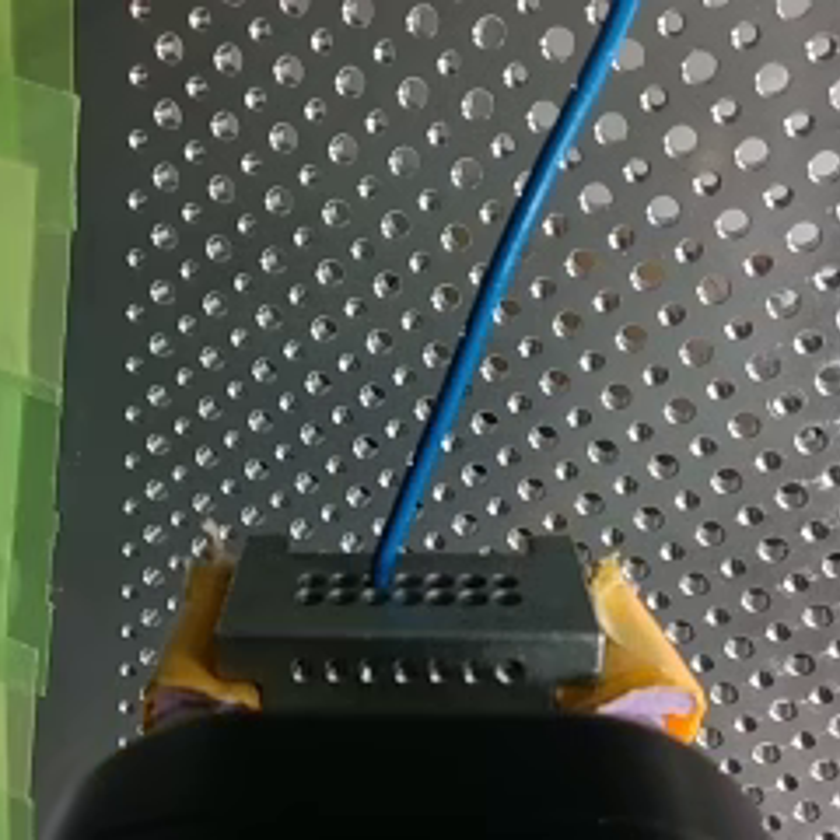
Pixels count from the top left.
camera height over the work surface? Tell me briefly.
The camera is 32.3 centimeters above the work surface.
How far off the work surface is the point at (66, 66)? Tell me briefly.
Relative to the work surface, the height of the point at (66, 66) is 0.0 centimeters.
